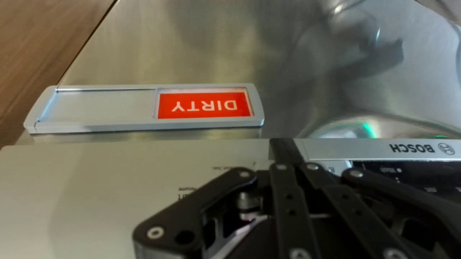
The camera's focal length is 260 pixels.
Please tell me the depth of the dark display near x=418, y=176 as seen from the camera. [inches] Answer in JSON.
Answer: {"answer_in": 7.2}
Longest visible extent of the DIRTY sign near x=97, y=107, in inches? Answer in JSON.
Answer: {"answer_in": 7.0}
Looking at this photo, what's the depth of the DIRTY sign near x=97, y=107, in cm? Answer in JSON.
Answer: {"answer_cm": 20.9}
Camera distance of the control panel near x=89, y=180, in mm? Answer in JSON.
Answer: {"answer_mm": 164}
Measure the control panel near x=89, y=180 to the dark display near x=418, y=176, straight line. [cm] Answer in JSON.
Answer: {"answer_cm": 21.7}
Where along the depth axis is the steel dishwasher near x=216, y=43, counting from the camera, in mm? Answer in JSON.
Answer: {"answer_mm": 325}
